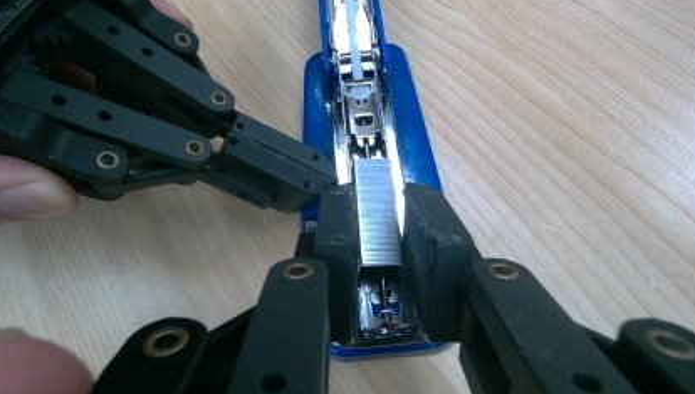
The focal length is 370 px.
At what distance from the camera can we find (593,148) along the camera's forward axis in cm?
15.5

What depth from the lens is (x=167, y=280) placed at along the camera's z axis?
0.149 metres

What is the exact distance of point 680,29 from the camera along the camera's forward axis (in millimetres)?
174

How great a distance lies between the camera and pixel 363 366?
0.131 meters

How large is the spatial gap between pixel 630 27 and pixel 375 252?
18.3cm

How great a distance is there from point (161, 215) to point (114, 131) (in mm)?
72

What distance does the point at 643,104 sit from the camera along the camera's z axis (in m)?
0.160

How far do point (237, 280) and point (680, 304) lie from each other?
0.165 metres

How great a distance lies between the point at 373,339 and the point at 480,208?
0.074 m

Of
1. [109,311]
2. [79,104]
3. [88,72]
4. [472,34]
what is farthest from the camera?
[472,34]

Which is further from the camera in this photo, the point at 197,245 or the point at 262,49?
the point at 262,49

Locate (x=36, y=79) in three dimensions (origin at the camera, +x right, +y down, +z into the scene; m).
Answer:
(-0.076, -0.029, 0.089)

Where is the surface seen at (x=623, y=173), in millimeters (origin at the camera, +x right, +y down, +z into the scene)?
(115, -10, 149)

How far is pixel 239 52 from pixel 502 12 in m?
0.138

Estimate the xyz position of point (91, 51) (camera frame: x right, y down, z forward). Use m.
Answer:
(-0.073, -0.041, 0.103)

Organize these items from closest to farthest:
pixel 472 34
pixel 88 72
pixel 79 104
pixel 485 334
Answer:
pixel 485 334 → pixel 79 104 → pixel 88 72 → pixel 472 34

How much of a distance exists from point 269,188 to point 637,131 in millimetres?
157

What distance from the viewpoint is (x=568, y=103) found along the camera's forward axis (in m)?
0.164

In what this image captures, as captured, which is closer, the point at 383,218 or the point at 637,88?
the point at 383,218

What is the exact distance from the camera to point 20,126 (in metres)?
0.082

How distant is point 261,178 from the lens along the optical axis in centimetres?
11.8

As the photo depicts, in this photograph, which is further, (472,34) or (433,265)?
(472,34)

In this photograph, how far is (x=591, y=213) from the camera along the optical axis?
14.4 cm
